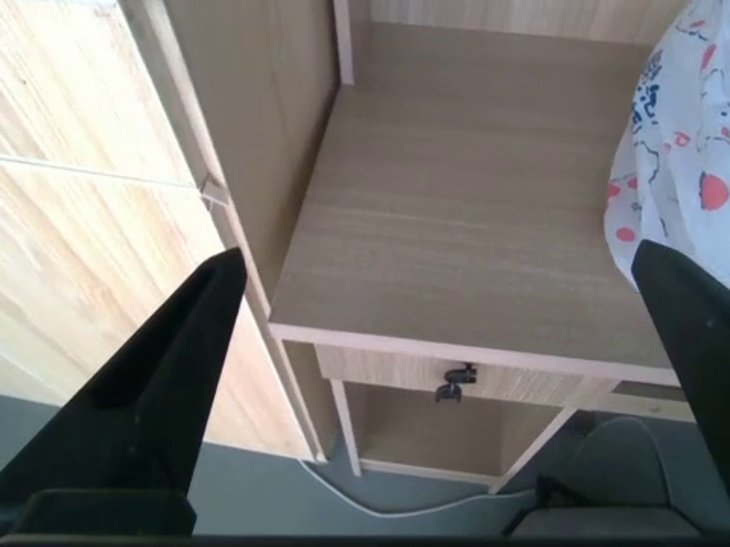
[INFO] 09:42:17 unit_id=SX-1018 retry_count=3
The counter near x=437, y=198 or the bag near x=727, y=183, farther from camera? counter
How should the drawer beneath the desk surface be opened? Pull it gently by its handle.
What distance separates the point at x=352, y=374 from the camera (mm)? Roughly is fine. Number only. 503
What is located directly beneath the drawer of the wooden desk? An open compartment is located directly beneath the drawer.
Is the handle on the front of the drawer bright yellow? No, the handle on the front of the drawer is black.
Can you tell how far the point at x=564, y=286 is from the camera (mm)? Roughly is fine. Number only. 416
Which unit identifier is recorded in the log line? The recorded unit identifier is SX-1018.
